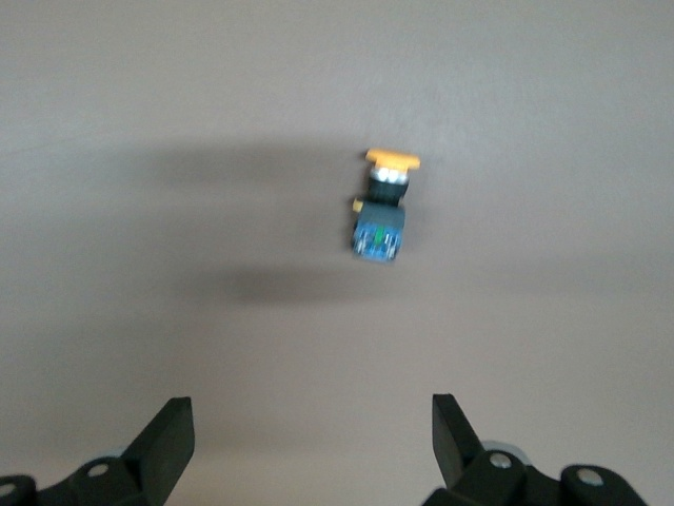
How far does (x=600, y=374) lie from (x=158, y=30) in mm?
456

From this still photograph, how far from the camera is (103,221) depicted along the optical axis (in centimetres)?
32.4

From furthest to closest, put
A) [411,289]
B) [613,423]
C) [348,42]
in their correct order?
[613,423], [411,289], [348,42]

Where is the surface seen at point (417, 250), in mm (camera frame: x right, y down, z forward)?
(63, -3, 331)

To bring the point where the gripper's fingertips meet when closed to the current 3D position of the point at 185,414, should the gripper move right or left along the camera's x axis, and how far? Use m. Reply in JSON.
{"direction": "left", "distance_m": 0.043}

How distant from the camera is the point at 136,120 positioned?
0.994 ft

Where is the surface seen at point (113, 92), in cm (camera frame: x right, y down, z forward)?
(-16.7, -12.0, 29.8)

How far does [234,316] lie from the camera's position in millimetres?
346

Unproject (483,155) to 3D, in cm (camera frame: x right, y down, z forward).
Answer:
(11.0, -7.6, 31.0)

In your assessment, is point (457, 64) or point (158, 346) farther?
point (158, 346)

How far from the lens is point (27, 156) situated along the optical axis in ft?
1.02

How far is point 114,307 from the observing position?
343mm

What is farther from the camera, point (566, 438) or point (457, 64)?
point (566, 438)

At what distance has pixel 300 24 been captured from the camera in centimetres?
28.6

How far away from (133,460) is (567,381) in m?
0.37

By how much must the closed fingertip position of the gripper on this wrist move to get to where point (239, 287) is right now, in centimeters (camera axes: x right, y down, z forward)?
(-7.2, -3.3, 17.5)

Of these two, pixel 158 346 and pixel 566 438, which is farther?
pixel 566 438

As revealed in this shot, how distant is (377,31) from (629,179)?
0.23 meters

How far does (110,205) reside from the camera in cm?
32.0

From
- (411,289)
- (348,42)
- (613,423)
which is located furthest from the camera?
(613,423)

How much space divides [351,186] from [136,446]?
238 millimetres

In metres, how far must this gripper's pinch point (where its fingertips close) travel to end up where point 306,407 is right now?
0.22

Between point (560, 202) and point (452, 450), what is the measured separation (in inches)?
10.36

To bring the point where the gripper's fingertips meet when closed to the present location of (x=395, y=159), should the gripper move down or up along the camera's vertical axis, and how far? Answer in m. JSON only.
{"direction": "up", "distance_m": 0.127}

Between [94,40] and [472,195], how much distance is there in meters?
0.30

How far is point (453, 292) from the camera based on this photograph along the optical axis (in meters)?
0.34

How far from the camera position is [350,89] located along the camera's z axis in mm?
298
